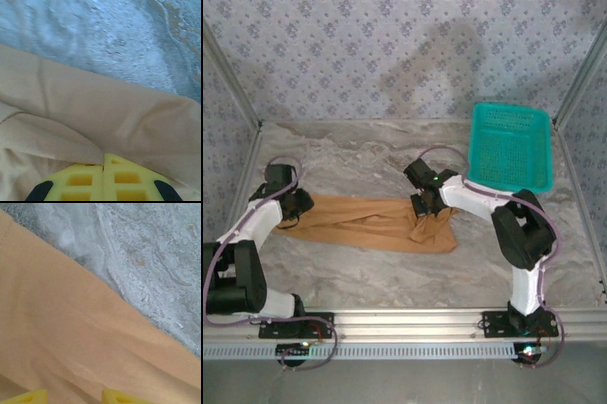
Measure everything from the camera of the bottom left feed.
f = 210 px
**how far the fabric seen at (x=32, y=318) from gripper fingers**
The fabric seen at (x=32, y=318) is located 7.4 centimetres from the end effector's fingertips.

